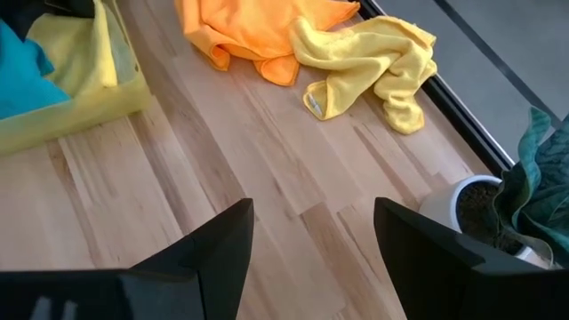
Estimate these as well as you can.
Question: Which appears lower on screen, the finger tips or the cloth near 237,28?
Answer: the finger tips

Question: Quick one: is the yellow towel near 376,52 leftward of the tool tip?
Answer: no

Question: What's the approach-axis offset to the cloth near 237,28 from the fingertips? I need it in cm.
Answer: 37.5 centimeters

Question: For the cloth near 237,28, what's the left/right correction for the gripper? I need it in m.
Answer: 0.089 meters left

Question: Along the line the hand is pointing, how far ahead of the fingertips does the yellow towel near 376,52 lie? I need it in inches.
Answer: 13.8 inches

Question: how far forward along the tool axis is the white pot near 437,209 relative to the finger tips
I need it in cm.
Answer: 20.1 centimeters

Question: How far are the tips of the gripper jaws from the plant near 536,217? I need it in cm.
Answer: 26.0 centimeters

